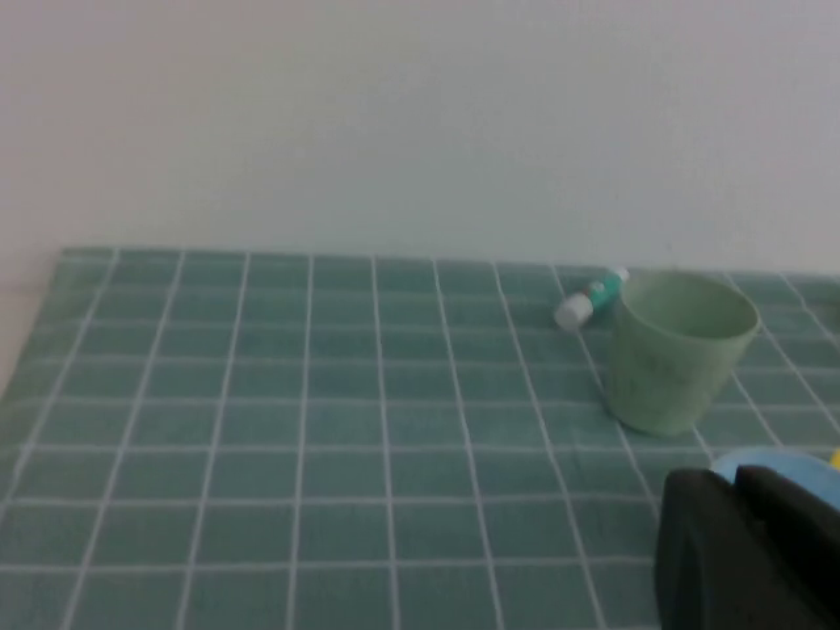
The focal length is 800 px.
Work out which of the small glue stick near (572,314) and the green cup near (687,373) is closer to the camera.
The green cup.

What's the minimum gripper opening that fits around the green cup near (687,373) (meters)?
0.067 m.

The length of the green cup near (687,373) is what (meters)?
0.099 m.

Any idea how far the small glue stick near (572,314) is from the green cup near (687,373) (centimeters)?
14.0 cm.

